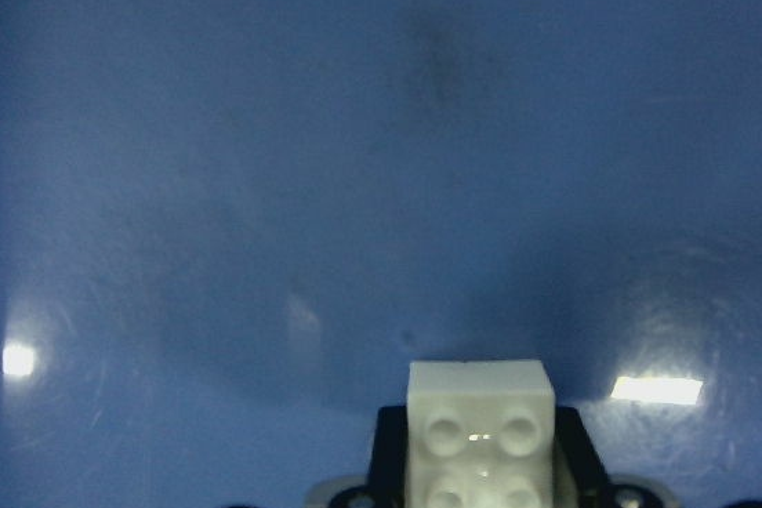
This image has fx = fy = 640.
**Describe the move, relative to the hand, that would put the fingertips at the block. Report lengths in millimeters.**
2 millimeters left, 14 millimeters up, 17 millimeters back.

